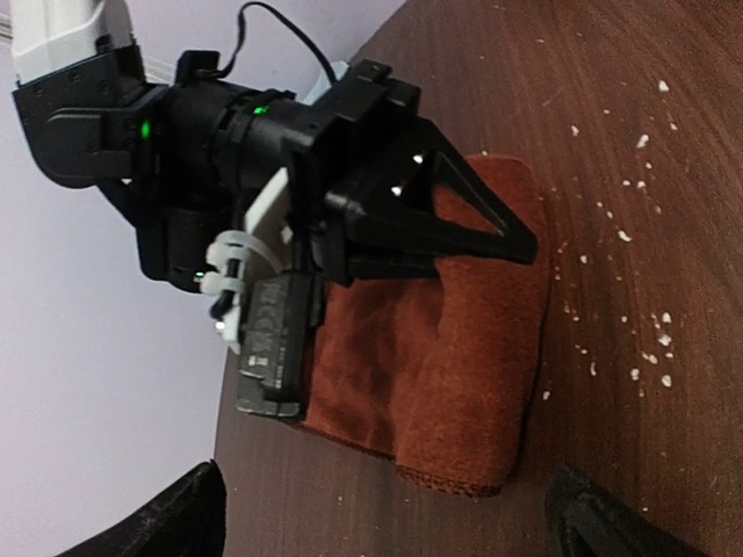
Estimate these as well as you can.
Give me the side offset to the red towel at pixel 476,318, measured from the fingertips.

3 cm right

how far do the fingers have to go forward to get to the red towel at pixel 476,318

6 cm

